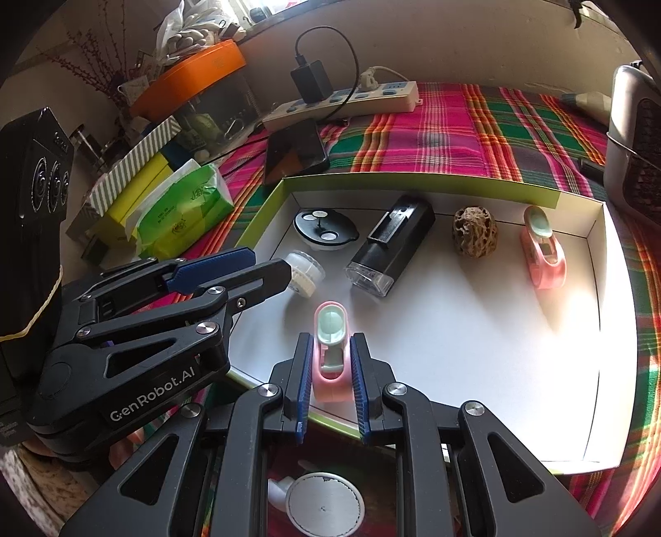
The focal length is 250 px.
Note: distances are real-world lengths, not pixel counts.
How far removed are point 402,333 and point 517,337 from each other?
65 millimetres

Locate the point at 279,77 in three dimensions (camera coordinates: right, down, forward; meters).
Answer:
(-0.106, -0.427, 0.410)

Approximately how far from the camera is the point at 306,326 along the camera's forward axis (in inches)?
6.03

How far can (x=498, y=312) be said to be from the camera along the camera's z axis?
0.114 metres

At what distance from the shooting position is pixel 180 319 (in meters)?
0.083

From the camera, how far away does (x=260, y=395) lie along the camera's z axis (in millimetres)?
74

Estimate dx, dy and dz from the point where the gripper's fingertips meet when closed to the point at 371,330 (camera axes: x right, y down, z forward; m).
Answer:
(0.022, -0.007, 0.008)

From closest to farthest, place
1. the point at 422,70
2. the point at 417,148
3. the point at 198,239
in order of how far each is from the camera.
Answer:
1. the point at 417,148
2. the point at 198,239
3. the point at 422,70

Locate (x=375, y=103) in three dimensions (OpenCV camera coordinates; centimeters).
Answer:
(6.2, -23.0, 27.5)

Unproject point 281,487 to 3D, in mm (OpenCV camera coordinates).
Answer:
(-22, 98, 87)

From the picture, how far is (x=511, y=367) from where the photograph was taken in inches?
3.84

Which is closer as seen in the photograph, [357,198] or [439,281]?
[439,281]

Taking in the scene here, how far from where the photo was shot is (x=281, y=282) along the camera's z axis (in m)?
0.135

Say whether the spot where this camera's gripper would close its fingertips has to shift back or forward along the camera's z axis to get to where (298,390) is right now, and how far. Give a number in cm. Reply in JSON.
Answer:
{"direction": "back", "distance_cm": 5.2}

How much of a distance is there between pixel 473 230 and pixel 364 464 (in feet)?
0.434

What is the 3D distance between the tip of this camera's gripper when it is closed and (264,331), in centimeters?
5.5

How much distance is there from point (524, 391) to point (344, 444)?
0.312ft

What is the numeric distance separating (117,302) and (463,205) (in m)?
0.214

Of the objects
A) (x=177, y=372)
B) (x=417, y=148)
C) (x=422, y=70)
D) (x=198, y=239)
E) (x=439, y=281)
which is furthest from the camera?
(x=422, y=70)

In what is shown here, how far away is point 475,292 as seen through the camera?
12.5 cm

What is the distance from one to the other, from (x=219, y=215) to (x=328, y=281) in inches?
6.46

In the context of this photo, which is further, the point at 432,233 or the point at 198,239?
the point at 198,239

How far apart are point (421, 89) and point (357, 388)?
1.418 ft

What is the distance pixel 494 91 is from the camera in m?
0.251

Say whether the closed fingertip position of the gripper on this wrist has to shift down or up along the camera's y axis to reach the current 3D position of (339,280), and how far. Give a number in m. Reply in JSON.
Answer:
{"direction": "up", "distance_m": 0.034}

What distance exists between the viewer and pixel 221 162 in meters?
0.386

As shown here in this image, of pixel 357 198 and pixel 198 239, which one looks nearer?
pixel 357 198
